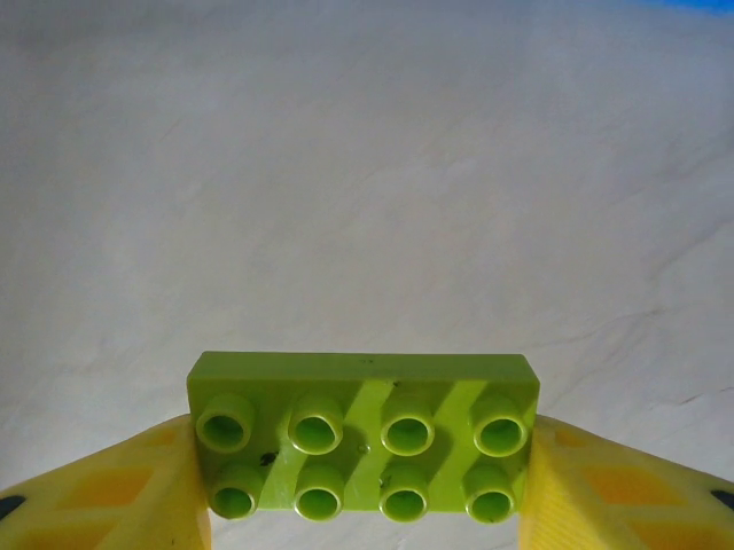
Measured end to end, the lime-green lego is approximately 5.8 cm.
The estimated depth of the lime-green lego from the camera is 8.0 cm.
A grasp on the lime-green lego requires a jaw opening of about 3.1 cm.
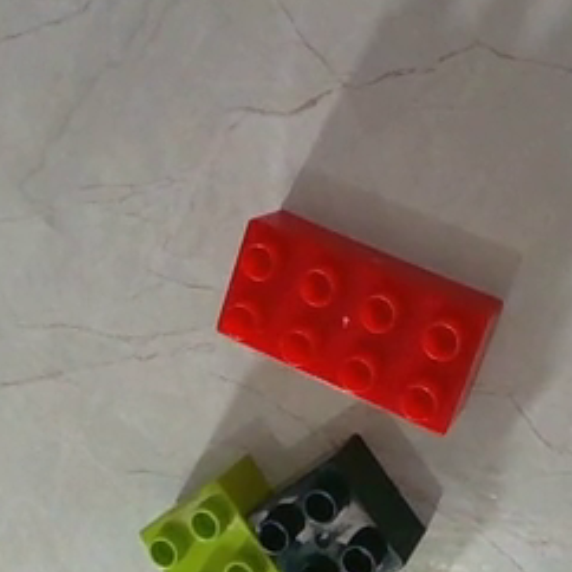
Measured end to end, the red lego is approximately 6.3 cm.
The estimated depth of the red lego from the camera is 22.3 cm.
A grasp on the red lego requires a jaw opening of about 3.4 cm.
